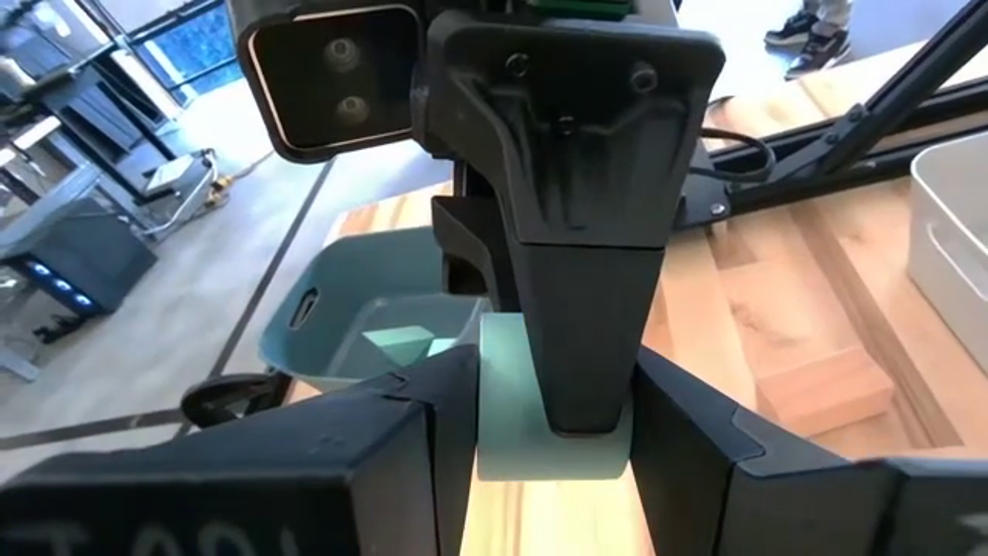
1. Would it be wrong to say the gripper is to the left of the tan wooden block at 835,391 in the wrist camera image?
no
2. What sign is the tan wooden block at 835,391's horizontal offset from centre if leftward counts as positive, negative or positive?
negative
